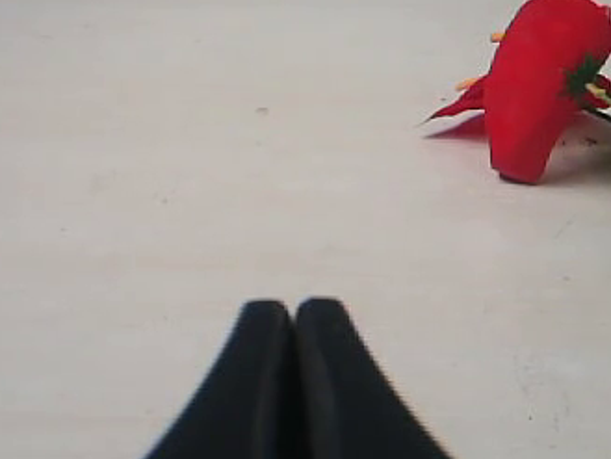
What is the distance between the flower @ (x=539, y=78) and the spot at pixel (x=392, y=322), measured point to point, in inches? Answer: 5.4in
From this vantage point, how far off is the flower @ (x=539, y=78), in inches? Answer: 16.6in
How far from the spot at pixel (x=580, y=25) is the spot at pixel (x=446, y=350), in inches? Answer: 6.2in
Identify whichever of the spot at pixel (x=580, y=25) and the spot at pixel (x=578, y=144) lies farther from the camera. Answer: the spot at pixel (x=578, y=144)
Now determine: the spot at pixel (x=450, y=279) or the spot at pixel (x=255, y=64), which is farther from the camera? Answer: the spot at pixel (x=255, y=64)
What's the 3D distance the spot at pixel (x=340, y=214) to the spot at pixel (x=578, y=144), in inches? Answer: 5.7in
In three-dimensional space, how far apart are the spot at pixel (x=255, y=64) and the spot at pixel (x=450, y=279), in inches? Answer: 8.4in
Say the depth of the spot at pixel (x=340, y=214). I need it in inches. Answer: 17.0in
